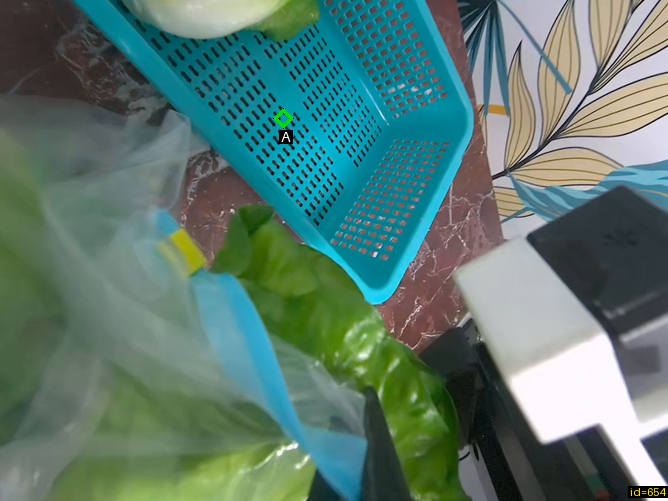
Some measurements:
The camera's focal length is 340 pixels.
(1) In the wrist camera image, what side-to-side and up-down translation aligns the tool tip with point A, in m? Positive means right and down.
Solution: -0.077, -0.007
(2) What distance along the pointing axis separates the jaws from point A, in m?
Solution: 0.298
